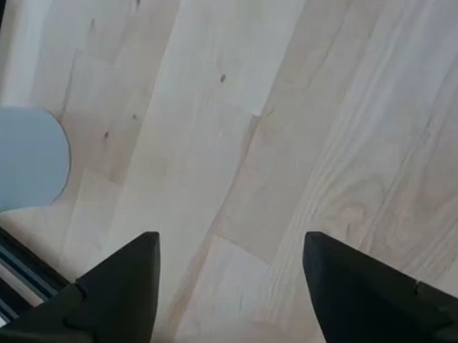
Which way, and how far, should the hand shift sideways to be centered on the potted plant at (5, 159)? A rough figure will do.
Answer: left by 16 centimetres
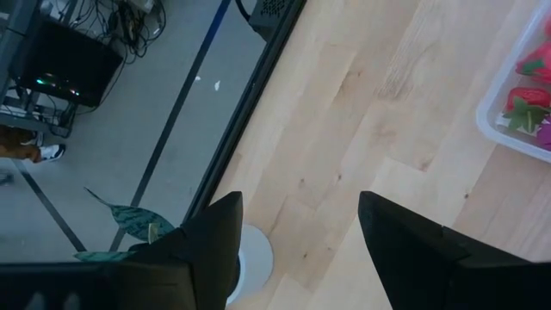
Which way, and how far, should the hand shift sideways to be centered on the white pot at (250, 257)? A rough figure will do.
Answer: left by 4 centimetres
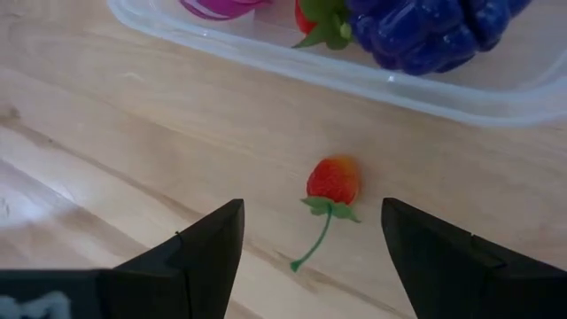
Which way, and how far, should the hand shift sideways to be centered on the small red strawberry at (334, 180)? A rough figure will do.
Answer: right by 1 centimetre
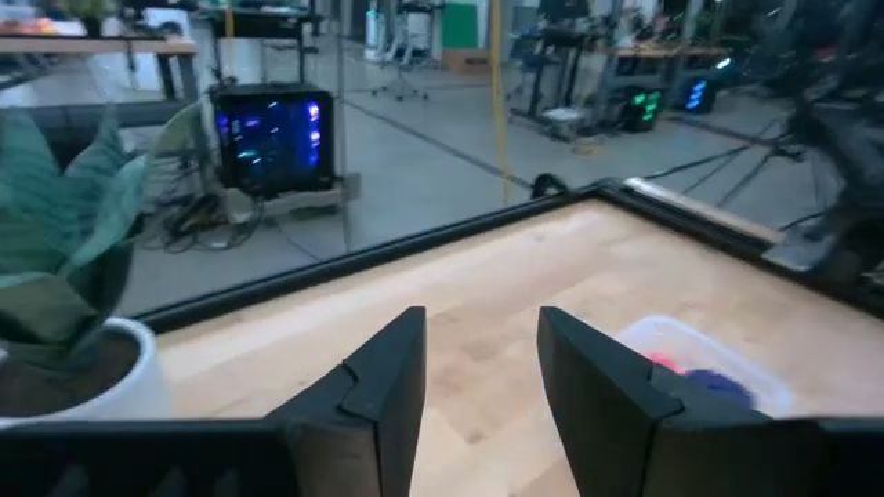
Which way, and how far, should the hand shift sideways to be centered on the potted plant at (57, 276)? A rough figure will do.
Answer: left by 20 centimetres
